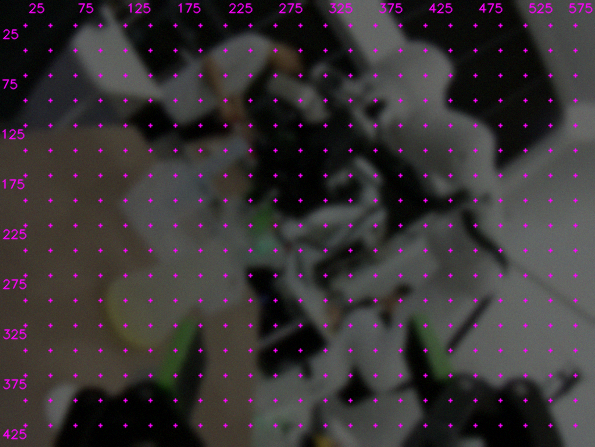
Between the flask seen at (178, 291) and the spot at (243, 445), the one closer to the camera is the flask seen at (178, 291).
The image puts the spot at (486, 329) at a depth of 9.3 feet.
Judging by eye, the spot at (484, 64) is 13.9 feet from the camera.
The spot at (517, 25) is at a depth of 13.5 feet.
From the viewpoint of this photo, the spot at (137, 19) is 12.9 feet away.
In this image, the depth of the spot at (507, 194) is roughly 14.4 feet.
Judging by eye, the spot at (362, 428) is 8.7 feet from the camera.
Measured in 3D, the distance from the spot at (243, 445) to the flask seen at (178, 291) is 0.9 feet.
